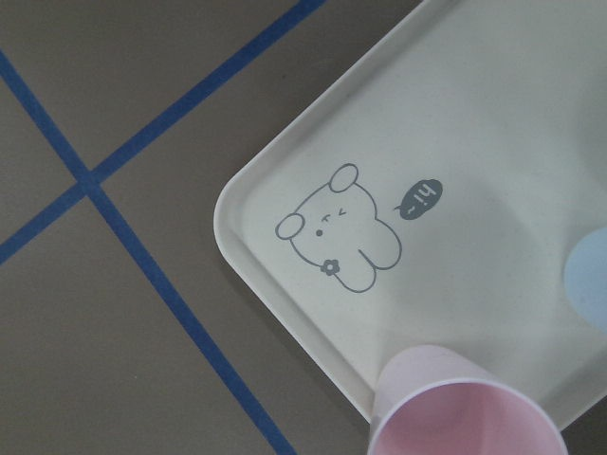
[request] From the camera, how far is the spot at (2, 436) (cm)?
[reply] Roughly 27.4 cm.
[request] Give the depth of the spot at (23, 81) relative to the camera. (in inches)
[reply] Roughly 10.6 in.
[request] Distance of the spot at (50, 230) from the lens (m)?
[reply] Roughly 0.269 m.
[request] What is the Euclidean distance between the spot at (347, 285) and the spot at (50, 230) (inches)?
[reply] Roughly 7.2 in.
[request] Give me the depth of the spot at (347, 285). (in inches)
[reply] Roughly 9.9 in.
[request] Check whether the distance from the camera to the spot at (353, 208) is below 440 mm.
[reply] Yes.
